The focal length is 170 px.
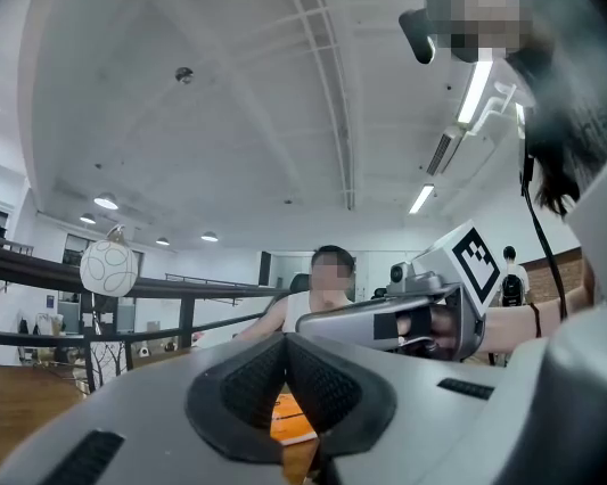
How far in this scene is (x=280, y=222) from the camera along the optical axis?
532.3 cm

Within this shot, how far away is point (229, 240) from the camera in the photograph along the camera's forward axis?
5.534m

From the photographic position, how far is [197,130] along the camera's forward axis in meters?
2.378

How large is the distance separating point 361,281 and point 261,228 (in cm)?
342.9

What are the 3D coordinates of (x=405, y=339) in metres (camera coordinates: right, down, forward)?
(0.078, 0.072, 0.110)

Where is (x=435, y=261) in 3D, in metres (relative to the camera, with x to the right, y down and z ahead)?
(0.109, 0.014, 0.125)

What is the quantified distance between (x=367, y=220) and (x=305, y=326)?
204.45 inches

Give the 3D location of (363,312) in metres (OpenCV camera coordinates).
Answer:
(0.045, 0.051, 0.118)

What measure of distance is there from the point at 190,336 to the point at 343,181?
380.7cm

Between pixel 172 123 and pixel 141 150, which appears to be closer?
pixel 172 123

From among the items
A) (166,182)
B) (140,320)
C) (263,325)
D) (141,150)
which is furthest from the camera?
(140,320)

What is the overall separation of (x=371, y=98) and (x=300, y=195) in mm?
2728

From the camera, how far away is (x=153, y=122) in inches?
77.04

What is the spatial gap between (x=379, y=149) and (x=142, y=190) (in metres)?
5.892

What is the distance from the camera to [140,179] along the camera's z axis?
3.158 metres

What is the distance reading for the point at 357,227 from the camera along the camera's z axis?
495.4 centimetres

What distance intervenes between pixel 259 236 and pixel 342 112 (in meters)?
4.120

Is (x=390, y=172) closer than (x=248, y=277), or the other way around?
(x=390, y=172)

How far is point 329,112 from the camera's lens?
86.28 inches

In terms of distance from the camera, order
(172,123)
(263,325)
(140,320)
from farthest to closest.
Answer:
(140,320)
(172,123)
(263,325)

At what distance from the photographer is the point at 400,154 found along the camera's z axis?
2.884 metres

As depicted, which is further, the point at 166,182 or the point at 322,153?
the point at 166,182

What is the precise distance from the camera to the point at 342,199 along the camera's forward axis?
14.924ft
